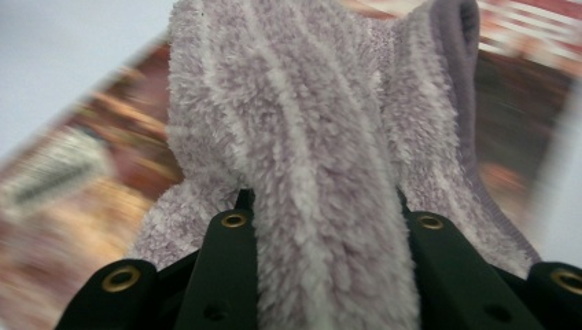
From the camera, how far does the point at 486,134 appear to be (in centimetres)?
12.6

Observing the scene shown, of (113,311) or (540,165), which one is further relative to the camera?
(540,165)

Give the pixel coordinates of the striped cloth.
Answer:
(302, 138)

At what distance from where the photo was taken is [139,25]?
0.168 metres

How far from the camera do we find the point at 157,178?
120mm

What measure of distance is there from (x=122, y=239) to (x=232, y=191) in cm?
5.2

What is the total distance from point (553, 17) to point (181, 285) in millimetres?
209

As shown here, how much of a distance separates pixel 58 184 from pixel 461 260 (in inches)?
5.56

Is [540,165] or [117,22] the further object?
[117,22]

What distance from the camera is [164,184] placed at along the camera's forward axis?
0.119m

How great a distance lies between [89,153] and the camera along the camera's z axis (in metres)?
0.125

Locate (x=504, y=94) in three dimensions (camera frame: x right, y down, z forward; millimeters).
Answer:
(97, -32, 134)

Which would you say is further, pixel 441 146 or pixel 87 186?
pixel 87 186

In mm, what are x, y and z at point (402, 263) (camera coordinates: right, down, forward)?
(23, 20, 61)

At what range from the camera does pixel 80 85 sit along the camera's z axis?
0.488ft

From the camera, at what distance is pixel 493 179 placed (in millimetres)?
117

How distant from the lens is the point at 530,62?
0.141 metres

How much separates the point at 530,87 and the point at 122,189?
0.597 feet
